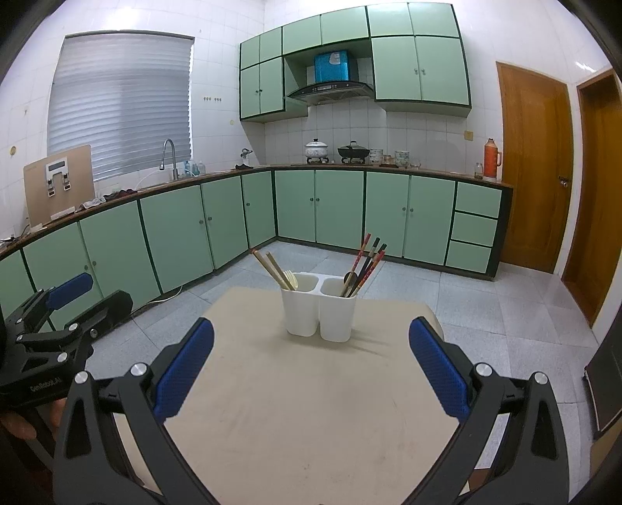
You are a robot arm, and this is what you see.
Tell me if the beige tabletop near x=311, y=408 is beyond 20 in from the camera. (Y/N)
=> N
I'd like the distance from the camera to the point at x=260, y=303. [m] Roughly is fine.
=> It's roughly 0.62 m from the lens.
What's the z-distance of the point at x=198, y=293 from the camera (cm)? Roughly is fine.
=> Around 160 cm.
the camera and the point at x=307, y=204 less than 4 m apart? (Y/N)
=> Y
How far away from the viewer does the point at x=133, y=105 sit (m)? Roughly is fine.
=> Its depth is about 1.28 m.
